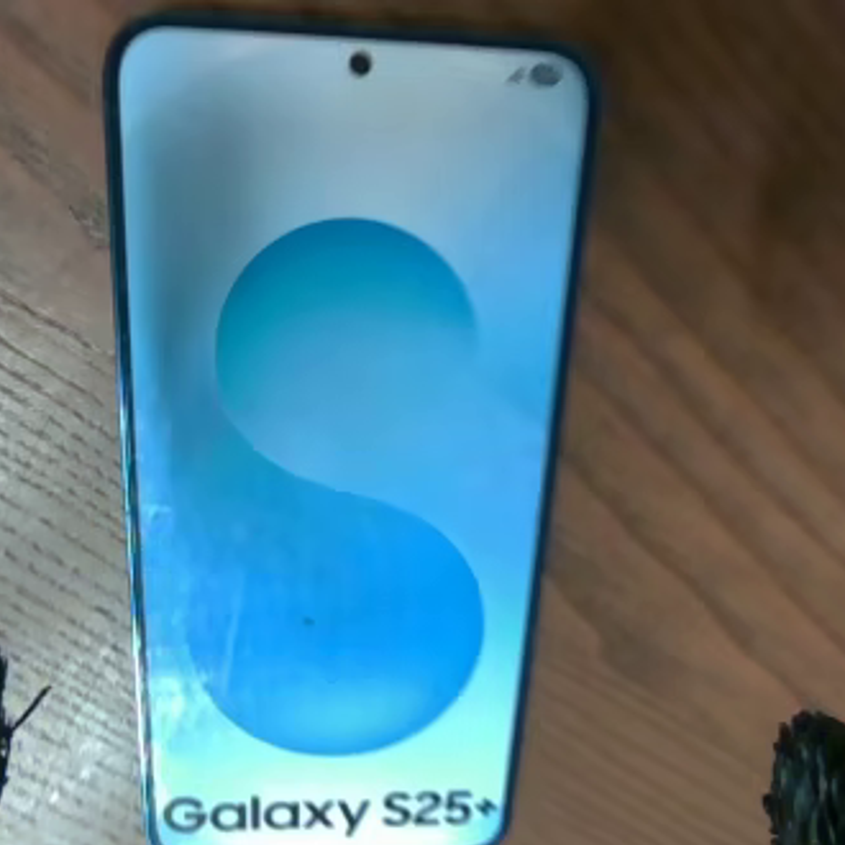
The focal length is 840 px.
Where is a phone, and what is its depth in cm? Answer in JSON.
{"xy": [352, 170], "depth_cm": 13.0}
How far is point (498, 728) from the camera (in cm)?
16.8
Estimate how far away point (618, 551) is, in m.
0.168
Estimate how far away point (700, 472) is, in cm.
16.5
